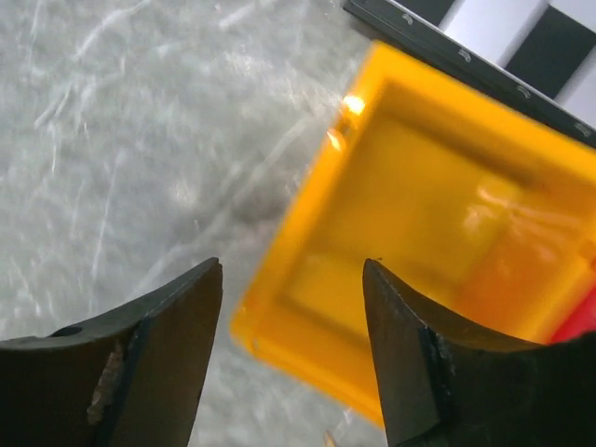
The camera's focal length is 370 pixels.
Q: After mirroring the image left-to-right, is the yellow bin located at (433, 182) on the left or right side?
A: left
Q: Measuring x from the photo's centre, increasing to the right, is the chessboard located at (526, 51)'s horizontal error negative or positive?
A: positive
